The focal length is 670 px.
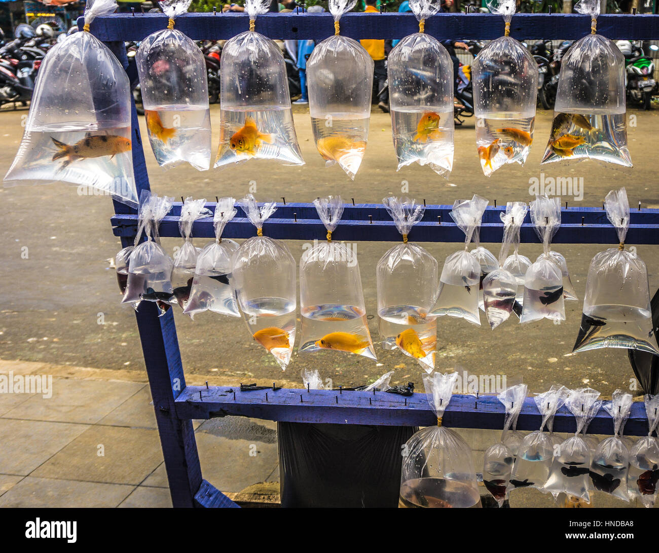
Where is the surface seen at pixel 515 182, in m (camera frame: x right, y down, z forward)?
(1.94, -0.98, 6.95)

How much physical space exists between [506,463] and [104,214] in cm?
558

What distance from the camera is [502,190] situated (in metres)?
6.65

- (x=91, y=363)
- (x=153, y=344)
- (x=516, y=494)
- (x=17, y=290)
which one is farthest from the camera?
(x=17, y=290)

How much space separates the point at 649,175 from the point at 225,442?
5.85m

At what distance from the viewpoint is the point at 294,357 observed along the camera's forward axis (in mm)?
3836

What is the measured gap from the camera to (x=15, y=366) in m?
3.84

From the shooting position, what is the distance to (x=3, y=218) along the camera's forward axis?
21.3ft

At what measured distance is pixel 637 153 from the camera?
26.1 ft

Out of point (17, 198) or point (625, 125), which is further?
point (17, 198)

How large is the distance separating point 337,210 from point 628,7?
15094 mm

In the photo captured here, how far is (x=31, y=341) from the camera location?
4164 mm

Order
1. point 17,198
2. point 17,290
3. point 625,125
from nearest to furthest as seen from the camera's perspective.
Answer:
point 625,125 → point 17,290 → point 17,198

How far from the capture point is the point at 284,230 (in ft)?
6.08

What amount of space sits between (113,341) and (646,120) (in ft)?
29.1

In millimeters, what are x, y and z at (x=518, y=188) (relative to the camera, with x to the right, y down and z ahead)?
(1899, -880, 6688)

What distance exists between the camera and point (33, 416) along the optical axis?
3.32m

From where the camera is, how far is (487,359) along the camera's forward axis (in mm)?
3785

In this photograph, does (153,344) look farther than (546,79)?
No

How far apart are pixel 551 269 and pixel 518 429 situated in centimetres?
51

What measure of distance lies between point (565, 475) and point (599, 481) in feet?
0.32

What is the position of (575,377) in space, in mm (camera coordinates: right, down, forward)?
(1312, 541, 3561)

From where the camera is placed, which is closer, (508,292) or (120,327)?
(508,292)
